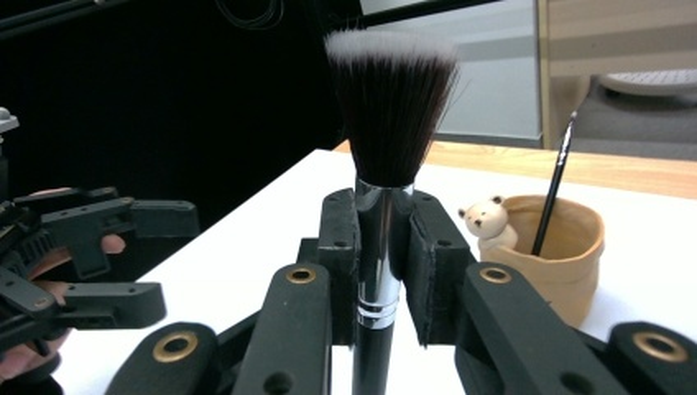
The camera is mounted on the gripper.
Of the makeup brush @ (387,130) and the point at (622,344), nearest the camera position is the point at (622,344).
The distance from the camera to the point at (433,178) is 465 millimetres.
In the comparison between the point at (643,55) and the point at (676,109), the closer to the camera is the point at (643,55).
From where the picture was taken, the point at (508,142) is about 1519 millimetres away.
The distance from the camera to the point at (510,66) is 1335 millimetres.
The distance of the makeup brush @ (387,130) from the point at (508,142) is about 1612 millimetres.
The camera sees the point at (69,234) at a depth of 212 millimetres.
